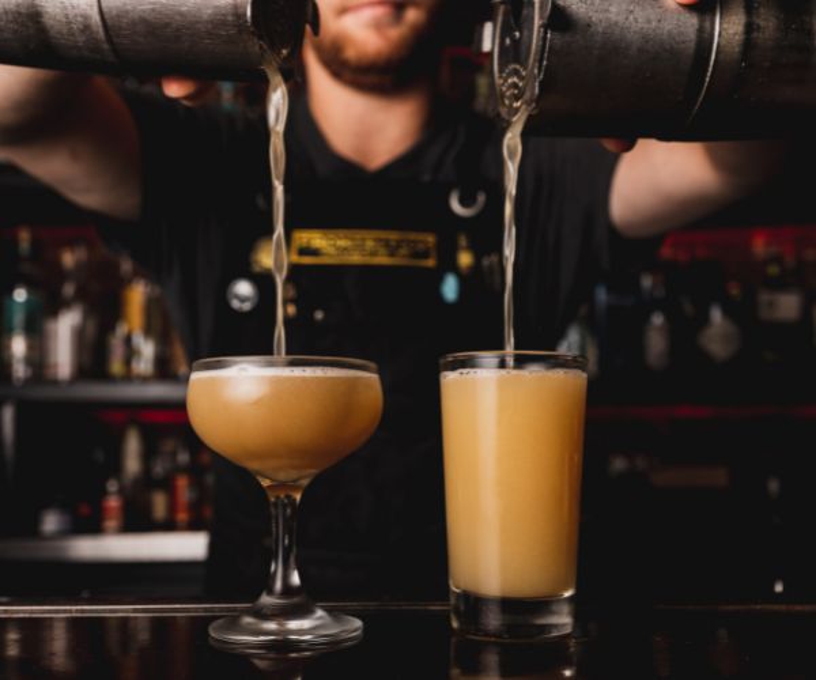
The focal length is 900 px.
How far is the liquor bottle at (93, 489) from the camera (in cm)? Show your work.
Endpoints: (98, 445), (85, 533)
True span ≈ 28.9 cm
Span in the image = √((98 - 85)² + (533 - 445)²) = 89 px
Depth = focal length × true span / span in the image = 900 × 28.9 / 89 = 292.2 cm
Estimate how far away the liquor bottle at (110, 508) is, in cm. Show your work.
Endpoints: (112, 476), (112, 534)
True span ≈ 17.8 cm
Span in the image = 534 - 476 = 58 px
Depth = focal length × true span / span in the image = 900 × 17.8 / 58 = 276.2 cm
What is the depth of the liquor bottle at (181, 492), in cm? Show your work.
Endpoints: (180, 444), (183, 530)
True span ≈ 27.1 cm
Span in the image = √((183 - 180)² + (530 - 444)²) = 86 px
Depth = focal length × true span / span in the image = 900 × 27.1 / 86 = 283.6 cm
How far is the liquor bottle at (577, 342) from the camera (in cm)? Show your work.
Endpoints: (589, 307), (589, 377)
True span ≈ 23.1 cm
Span in the image = 377 - 307 = 70 px
Depth = focal length × true span / span in the image = 900 × 23.1 / 70 = 297.0 cm
